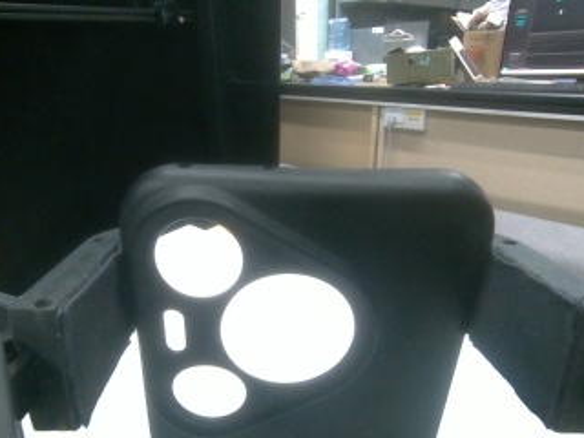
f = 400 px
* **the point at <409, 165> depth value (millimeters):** 1709
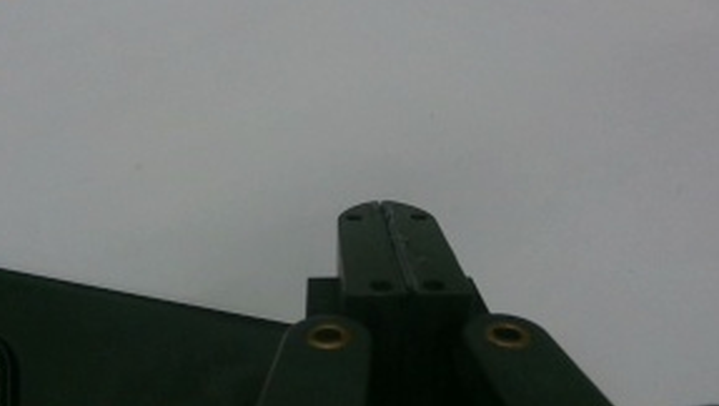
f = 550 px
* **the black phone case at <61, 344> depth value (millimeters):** 155
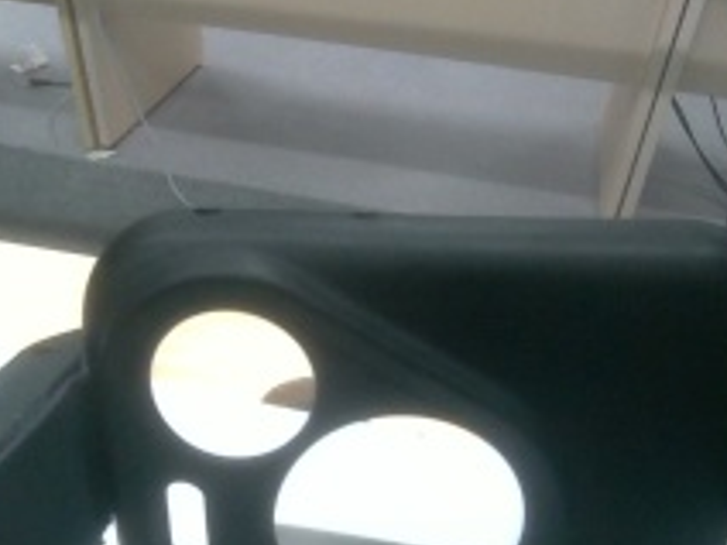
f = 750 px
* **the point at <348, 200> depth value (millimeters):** 1665
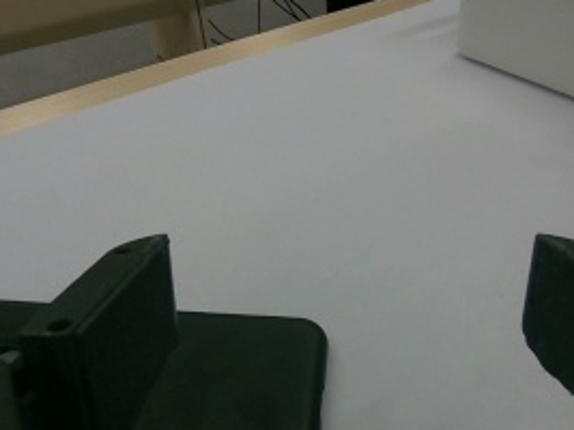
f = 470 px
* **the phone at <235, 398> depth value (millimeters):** 179
